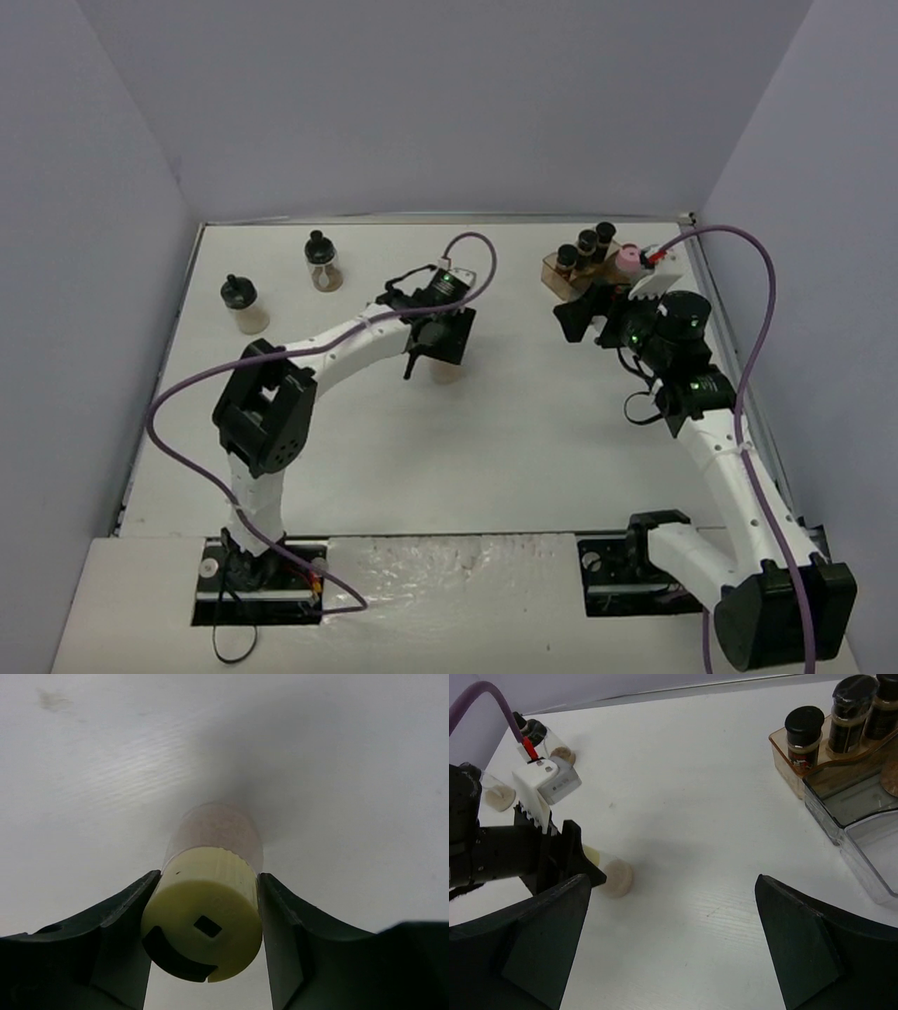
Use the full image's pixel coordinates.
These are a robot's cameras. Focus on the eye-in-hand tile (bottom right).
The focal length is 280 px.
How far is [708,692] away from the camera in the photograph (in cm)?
53.6

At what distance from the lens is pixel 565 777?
26.4cm

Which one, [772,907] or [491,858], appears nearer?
[772,907]

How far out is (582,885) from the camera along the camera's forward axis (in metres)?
0.138

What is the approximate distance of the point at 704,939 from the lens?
35.8cm

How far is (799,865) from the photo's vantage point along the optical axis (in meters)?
0.349

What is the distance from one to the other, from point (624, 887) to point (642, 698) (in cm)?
43.3

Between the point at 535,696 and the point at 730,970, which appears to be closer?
the point at 730,970

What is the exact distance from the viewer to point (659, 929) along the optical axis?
1.267 feet

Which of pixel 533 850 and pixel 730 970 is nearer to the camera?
pixel 533 850

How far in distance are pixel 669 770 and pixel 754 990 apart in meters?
0.360

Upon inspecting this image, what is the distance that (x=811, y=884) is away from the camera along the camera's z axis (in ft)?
1.098

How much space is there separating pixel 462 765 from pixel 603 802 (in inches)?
12.14

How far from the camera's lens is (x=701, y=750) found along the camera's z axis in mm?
483

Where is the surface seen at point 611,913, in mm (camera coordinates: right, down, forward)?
(-92, 112, 425)

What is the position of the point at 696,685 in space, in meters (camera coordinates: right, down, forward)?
(0.051, -0.318, 0.560)

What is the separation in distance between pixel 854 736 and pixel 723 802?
0.184 m

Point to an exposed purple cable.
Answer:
(480,689)
